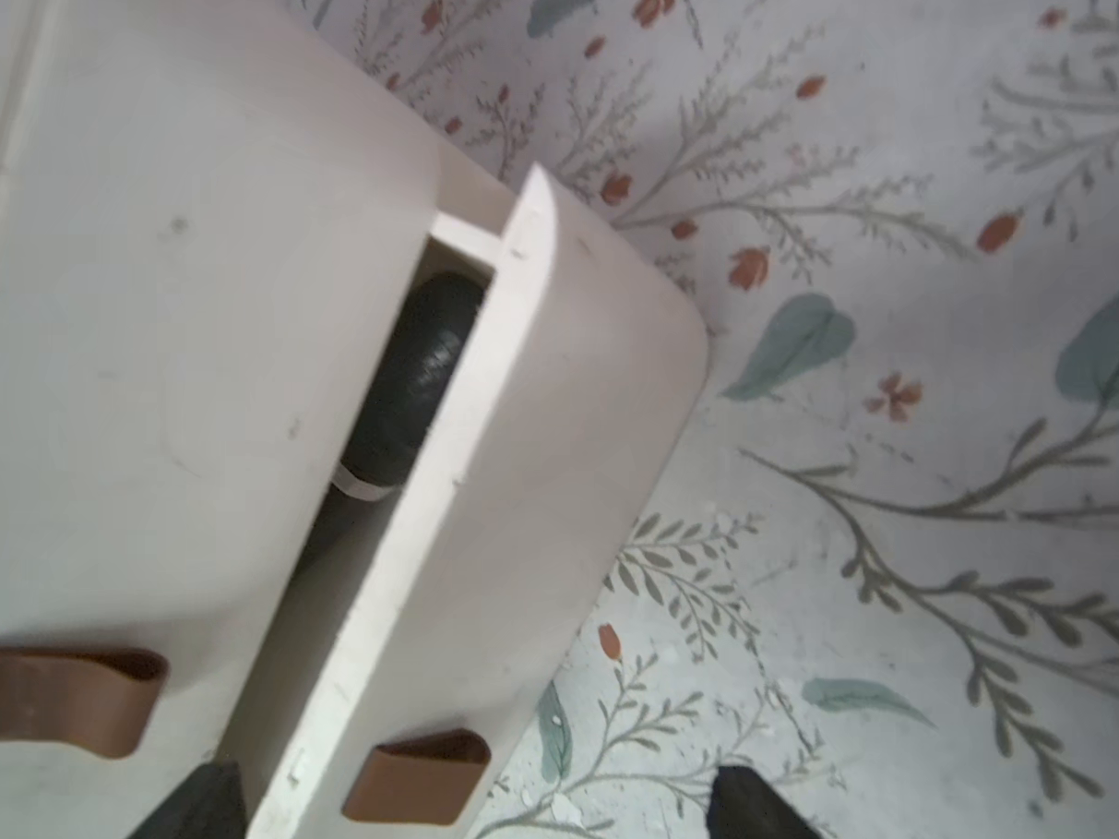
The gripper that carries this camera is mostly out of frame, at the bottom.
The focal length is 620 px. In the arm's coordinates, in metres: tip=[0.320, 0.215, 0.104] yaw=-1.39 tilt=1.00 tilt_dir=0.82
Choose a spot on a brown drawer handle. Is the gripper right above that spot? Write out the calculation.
Brown drawer handle: at (72, 696)
Spot straight below the gripper: (712, 744)
Offset right in the image ≈ -0.081 m
Offset up in the image ≈ 0.012 m
Image right, in the arm's axes = (cos(yaw), sin(yaw)) = (cos(-1.39), sin(-1.39)) = (0.180, -0.984)
Image up, in the arm's axes = (-sin(yaw), cos(yaw)) = (0.984, 0.180)
Move = offset right × image right + offset up × image up = -0.081 × (0.180, -0.984) + 0.012 × (0.984, 0.180) = (-0.003, 0.082) m
Target = tip + move = (0.320, 0.215) + (-0.003, 0.082) = (0.317, 0.297) m
Distance to move = √((-0.003)² + 0.082²) = 0.082 m
Lined up (within 0.02 m)? 0.082 ≥ 0.02, so no
